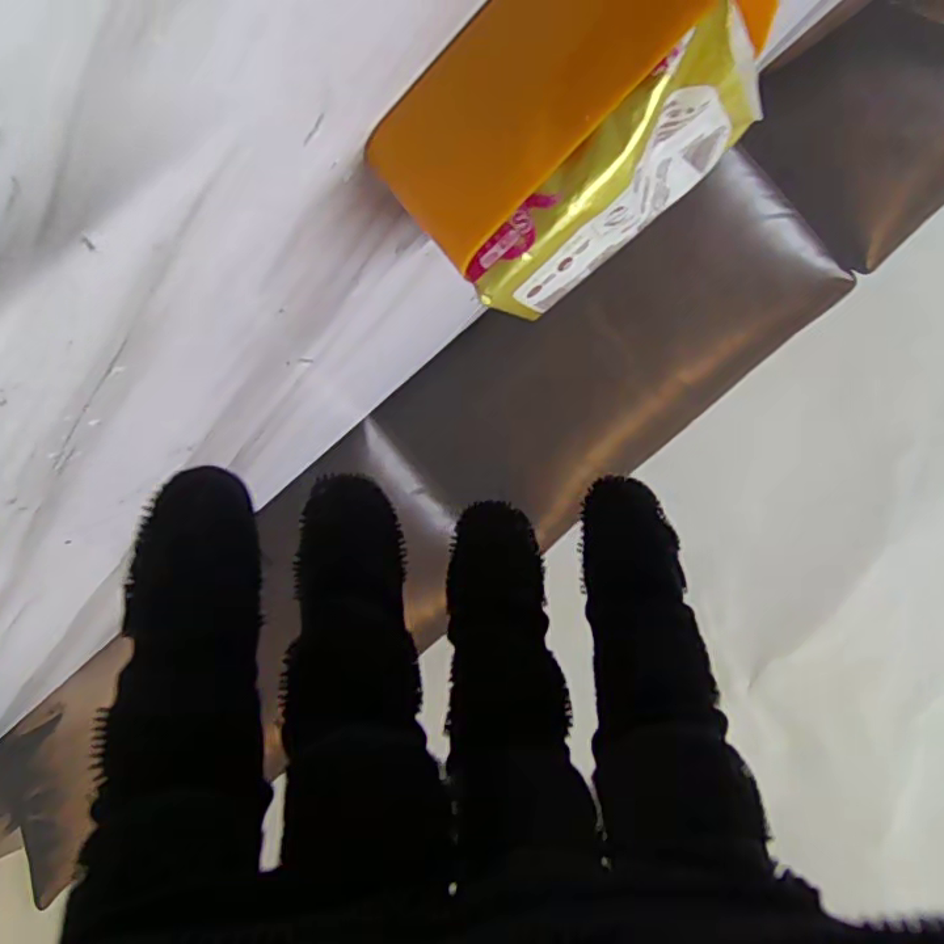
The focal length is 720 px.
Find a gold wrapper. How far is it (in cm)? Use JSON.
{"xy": [662, 139], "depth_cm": 26.7}
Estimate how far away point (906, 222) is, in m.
0.618
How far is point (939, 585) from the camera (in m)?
0.577
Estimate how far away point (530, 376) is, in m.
0.599
